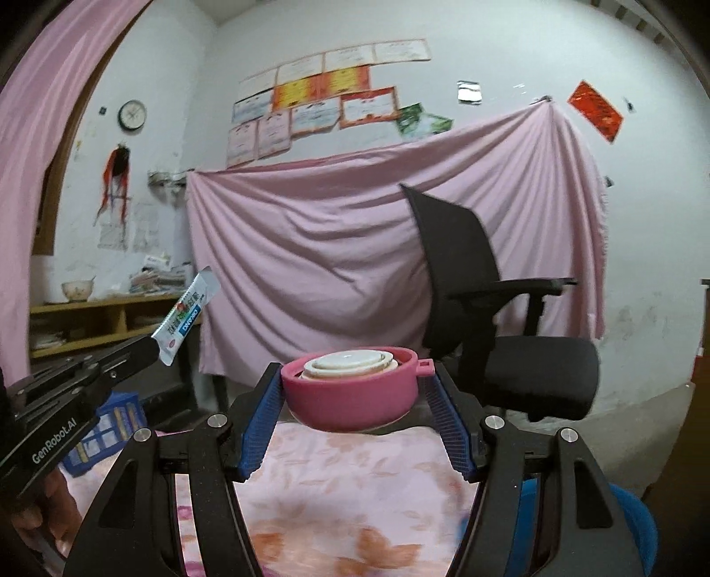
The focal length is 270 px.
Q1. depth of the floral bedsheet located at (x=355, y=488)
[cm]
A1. Around 23.3 centimeters.

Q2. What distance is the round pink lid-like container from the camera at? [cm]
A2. Around 9.1 centimeters.

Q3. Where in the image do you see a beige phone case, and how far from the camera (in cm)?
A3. I can't tell, because I don't see any beige phone case.

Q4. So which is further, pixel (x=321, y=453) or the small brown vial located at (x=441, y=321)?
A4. I don't see a small brown vial.

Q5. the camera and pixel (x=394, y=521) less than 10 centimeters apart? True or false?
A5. False.

